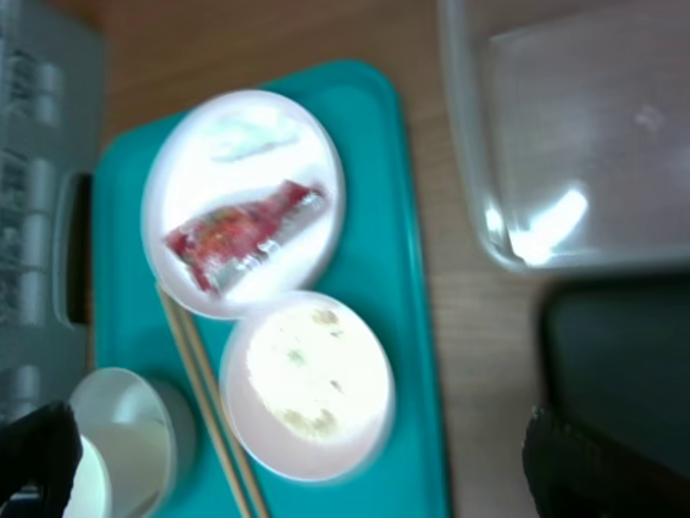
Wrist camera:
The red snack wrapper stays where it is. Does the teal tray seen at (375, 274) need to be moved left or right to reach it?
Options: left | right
left
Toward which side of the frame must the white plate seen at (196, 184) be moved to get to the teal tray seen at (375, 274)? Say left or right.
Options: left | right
right
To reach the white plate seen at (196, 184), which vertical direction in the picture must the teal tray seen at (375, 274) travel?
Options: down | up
up
